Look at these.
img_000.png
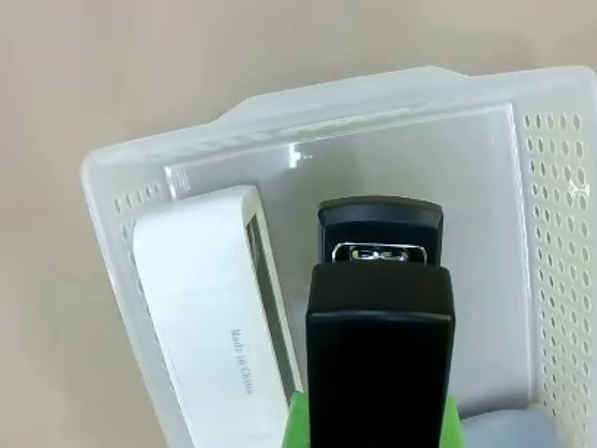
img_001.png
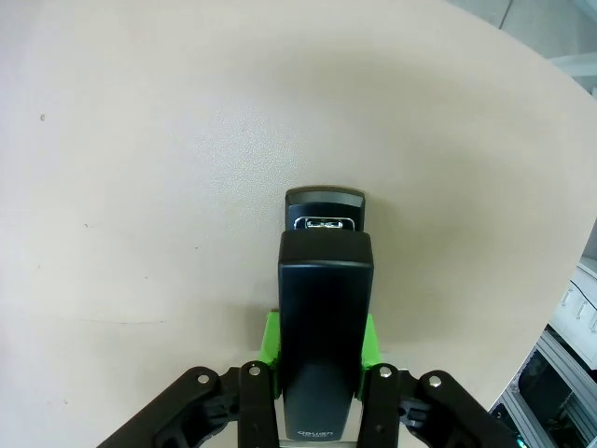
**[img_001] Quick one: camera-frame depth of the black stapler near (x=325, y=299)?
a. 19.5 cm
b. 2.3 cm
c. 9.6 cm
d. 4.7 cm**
c. 9.6 cm

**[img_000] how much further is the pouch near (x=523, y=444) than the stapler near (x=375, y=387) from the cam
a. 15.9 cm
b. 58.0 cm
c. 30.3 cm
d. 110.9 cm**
a. 15.9 cm

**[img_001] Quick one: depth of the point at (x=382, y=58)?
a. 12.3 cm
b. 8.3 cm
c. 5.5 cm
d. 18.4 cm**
a. 12.3 cm

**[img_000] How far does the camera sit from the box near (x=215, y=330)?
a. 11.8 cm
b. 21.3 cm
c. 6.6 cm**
b. 21.3 cm

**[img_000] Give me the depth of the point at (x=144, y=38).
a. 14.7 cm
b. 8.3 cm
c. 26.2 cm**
c. 26.2 cm

